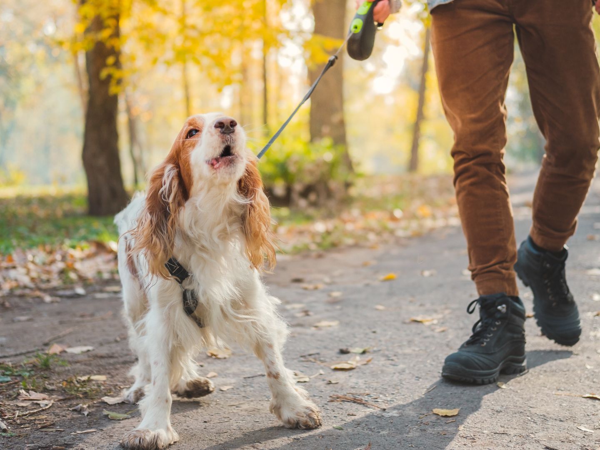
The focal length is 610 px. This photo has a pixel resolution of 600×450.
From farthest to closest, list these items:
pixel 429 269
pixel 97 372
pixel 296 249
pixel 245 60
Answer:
pixel 245 60
pixel 296 249
pixel 429 269
pixel 97 372

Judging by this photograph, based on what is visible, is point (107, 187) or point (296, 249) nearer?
point (296, 249)

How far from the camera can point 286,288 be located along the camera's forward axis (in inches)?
214

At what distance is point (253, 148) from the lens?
306cm

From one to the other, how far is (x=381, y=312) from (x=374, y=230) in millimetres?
4800

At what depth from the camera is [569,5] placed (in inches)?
108

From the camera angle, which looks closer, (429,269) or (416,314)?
(416,314)

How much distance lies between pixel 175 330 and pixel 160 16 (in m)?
17.9

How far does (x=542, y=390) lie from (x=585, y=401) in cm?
19

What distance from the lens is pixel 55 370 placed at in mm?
3328

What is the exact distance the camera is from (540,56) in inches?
112

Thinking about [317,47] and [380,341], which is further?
[317,47]

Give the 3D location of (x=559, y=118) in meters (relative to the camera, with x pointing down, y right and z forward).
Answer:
(-0.51, 1.25, 2.90)

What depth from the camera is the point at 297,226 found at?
9264 millimetres

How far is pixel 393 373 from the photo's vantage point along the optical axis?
305cm

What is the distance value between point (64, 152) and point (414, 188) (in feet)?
215

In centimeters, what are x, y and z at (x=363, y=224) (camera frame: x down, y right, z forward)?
(0, 99, 958)

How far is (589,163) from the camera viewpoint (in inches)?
119

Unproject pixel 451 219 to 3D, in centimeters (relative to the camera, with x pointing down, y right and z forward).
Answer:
(-9, 265, 1060)

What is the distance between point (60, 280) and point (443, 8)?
4620 millimetres

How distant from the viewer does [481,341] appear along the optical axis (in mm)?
2814

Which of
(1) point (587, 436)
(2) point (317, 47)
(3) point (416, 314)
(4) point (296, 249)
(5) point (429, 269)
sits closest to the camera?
(1) point (587, 436)

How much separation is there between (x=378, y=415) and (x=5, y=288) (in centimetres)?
429
